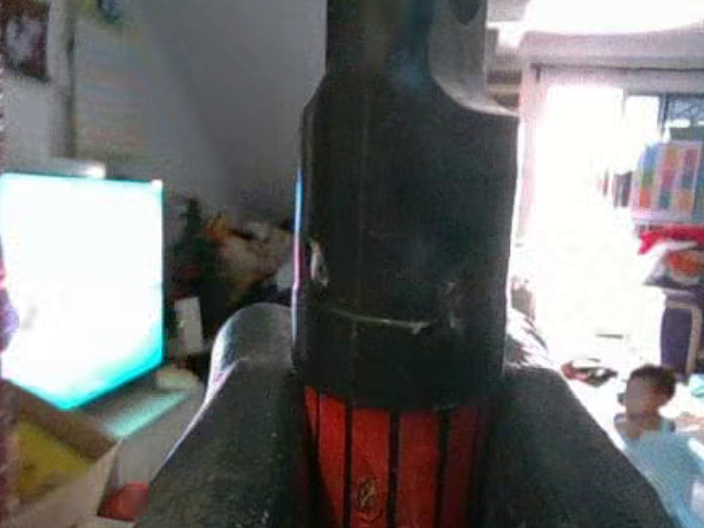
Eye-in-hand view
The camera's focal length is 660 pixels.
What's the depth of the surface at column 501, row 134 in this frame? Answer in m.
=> about 0.065m
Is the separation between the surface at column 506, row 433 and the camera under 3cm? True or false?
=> false
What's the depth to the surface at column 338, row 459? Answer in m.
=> about 0.069m
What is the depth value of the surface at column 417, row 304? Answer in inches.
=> about 2.5in
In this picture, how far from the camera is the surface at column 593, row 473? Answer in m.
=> about 0.060m
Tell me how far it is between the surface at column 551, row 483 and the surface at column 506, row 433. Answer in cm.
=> about 0.9cm
